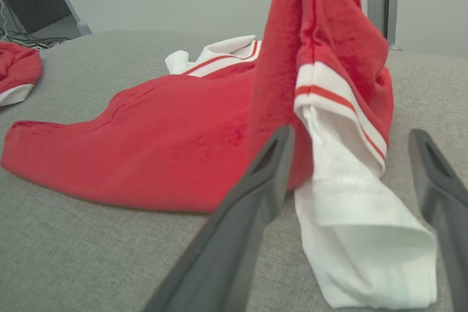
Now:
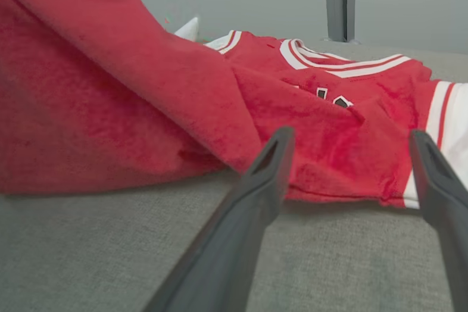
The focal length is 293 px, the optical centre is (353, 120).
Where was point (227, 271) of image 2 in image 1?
on the gripper
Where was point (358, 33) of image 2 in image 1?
[399, 39]
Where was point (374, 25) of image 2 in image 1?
[416, 31]
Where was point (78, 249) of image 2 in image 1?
[132, 274]
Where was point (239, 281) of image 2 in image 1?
on the gripper
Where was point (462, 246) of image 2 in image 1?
on the gripper
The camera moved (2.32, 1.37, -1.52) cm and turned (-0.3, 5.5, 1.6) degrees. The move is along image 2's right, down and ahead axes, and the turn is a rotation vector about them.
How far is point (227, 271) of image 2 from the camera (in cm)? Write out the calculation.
Same point in image 1: it moves with the camera, so can't triangulate
Depth: about 6.2 cm
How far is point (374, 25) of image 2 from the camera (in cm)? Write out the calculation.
Same point in image 1: (416, 31)
Lens distortion: small
Without the rotation = (416, 31) rotated by (0.3, -5.5, -1.6) degrees = (385, 29)
Parallax in x = 385 - 374 = 11 px
Pixels from centre = 385 - 353 = 32 px
Depth = (focal length * move right - pixels from centre * move ahead) / parallax = (293 * 2.32 - 32 * (-1.52)) / 11 = (679.76 - (-48.64)) / 11 = 728.4 / 11 = 66.2 cm
